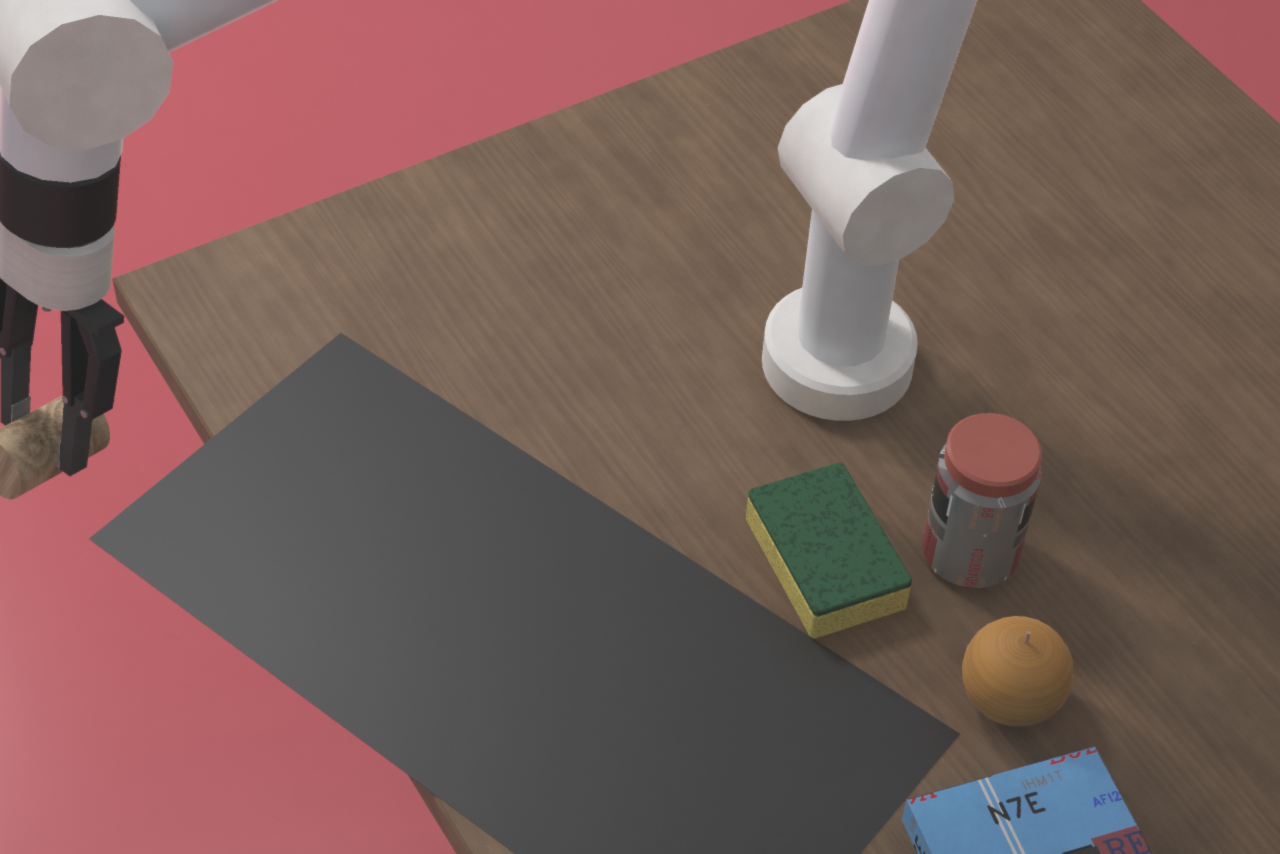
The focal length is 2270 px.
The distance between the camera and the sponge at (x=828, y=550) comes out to 1.44 m.
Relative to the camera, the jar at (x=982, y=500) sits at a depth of 1.40 m.
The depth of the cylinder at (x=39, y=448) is 1.27 m.
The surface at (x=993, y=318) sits 1.62 m from the camera.
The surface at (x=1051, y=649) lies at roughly 1.37 m from the camera.
